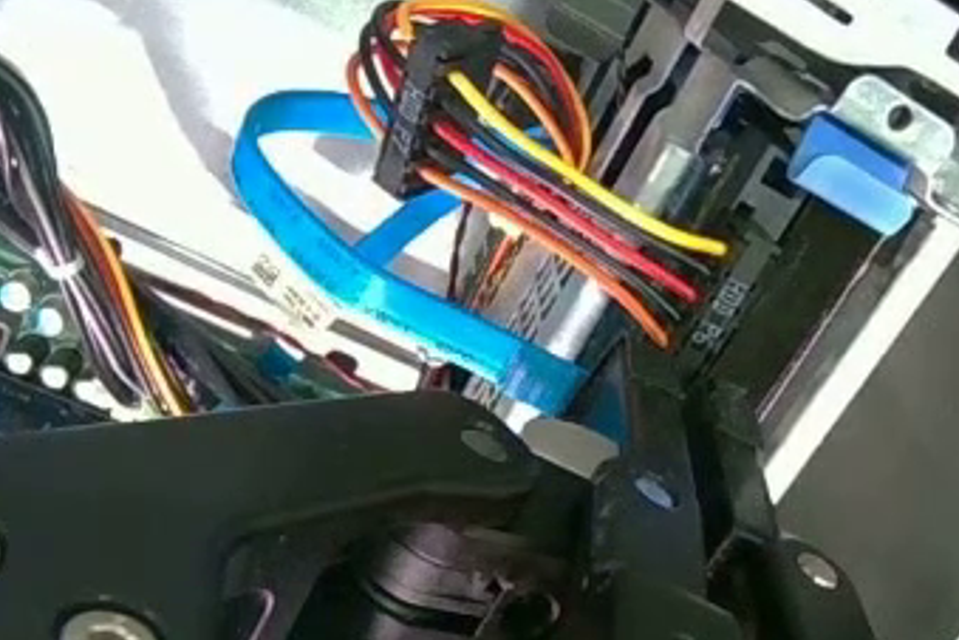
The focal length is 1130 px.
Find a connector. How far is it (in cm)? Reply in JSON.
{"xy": [448, 49], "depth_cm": 14.8}
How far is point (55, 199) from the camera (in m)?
0.22
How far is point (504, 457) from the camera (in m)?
0.12
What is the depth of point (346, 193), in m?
0.30
